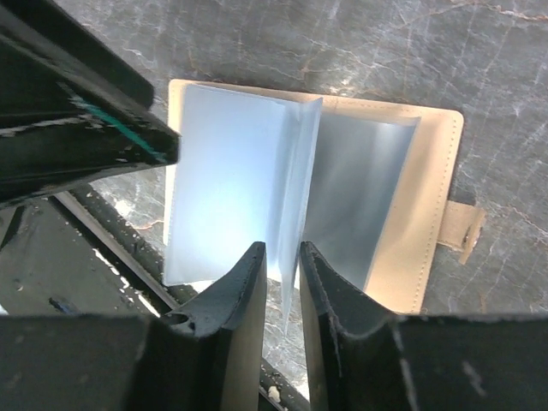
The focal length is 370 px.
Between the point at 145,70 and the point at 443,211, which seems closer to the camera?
the point at 443,211

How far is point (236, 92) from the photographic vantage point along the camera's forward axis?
199 mm

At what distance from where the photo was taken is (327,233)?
19.3 centimetres

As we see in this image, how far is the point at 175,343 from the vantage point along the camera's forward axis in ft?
0.129

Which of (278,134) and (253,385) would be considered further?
(278,134)

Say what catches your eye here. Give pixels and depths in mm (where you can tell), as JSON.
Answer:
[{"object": "pale silvery upright leaf", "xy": [306, 171]}, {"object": "opened card holder", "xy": [434, 188], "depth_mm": 171}]

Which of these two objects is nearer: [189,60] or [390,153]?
[390,153]

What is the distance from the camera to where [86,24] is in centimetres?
24.0

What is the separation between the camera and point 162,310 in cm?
25.6

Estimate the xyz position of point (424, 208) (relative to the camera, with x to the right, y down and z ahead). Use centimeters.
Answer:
(7.2, 0.1, 17.4)

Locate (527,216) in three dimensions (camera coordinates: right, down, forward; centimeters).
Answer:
(11.5, 0.5, 16.2)

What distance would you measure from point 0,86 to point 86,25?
0.549 feet

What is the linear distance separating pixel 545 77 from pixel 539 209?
0.185 ft

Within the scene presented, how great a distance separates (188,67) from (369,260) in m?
0.149

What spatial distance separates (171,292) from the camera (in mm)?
258

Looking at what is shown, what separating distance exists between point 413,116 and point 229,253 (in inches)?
4.91

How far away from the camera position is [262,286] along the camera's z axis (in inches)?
4.46

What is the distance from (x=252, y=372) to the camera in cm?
8.5
